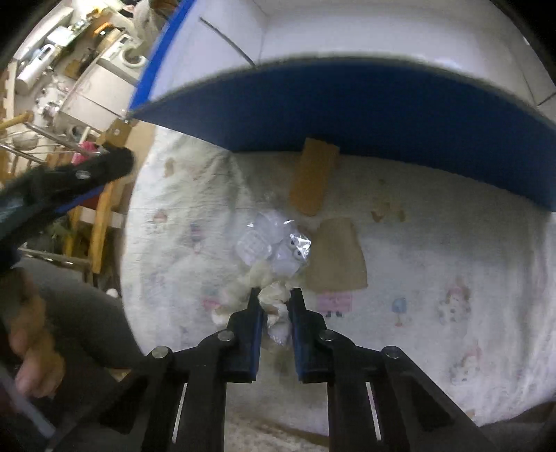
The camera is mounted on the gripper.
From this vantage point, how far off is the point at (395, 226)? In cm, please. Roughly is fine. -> Roughly 12 cm from the viewpoint.
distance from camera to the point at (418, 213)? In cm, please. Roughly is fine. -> It's about 12 cm away.
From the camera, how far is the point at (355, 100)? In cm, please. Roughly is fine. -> The camera is 6 cm from the point at (355, 100).
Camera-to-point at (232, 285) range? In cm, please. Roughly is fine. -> 13 cm or so.
